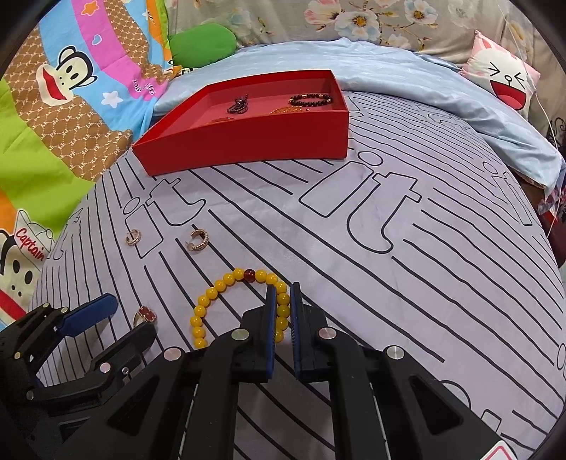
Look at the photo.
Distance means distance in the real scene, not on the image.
Q1. How far is the spot at (368,382) to the spot at (283,384)?
A1. 6.1 centimetres.

Q2. Can you tell how far the spot at (374,170) is from the camera?
A2. 18.4 centimetres.

Q3. How far away does the spot at (368,382) sit from the point where this was shot?
A3. 5.2 centimetres.

Q4. Can you measure the spot at (226,137) to the spot at (210,335)?
A4. 17.0 centimetres.

Q5. Which object, the spot at (283,384) or the spot at (350,212), has more distance to the camera?
A5. The spot at (350,212).

Q6. closer one? the spot at (210,335) / the spot at (226,137)
A6. The spot at (210,335).

